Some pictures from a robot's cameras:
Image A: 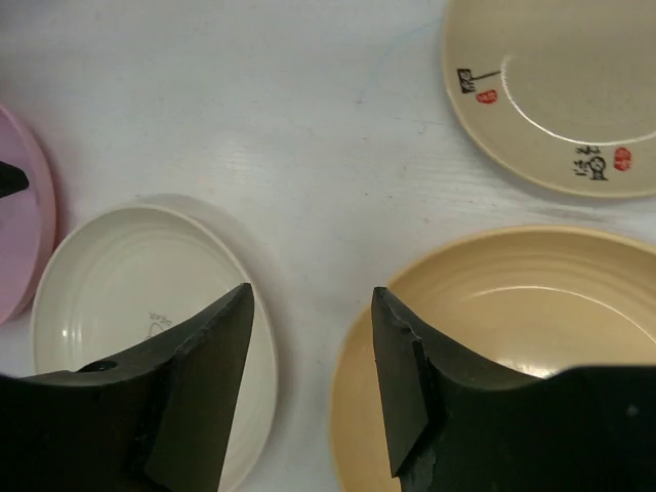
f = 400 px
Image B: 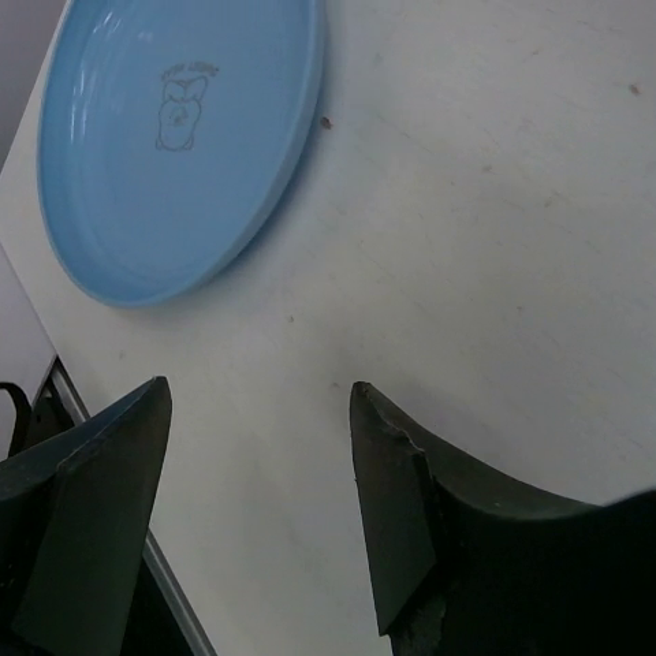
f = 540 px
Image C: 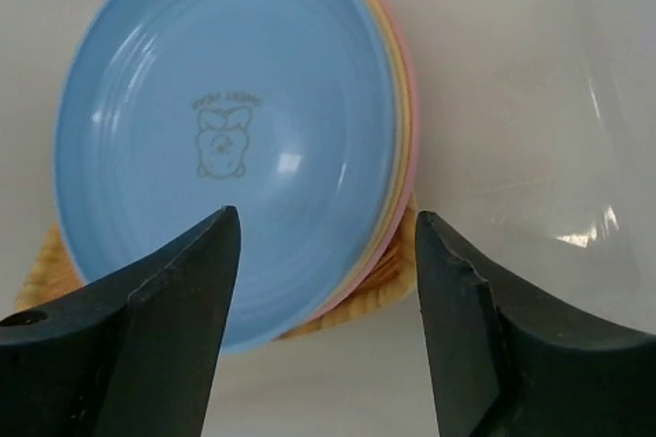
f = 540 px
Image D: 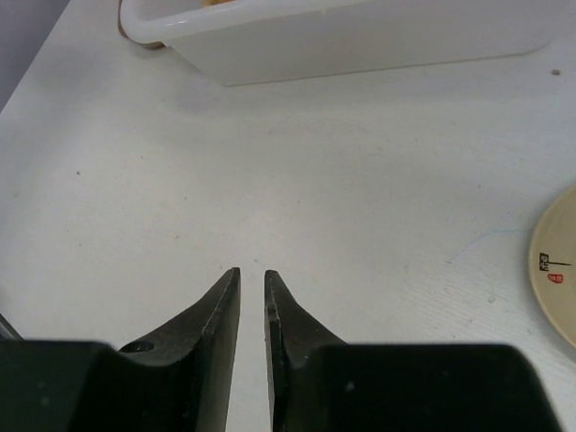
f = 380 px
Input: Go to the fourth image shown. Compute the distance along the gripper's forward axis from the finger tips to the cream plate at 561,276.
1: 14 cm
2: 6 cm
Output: 2
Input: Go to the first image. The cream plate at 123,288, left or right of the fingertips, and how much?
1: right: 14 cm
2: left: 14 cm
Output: 2
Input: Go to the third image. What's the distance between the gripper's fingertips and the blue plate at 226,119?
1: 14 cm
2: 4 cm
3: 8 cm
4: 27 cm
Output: 1
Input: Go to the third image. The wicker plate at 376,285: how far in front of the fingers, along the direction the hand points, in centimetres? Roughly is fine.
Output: 3 cm
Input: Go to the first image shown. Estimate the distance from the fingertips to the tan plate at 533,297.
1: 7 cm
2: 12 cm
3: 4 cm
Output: 2
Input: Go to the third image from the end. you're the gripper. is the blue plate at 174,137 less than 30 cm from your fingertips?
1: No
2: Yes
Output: 2
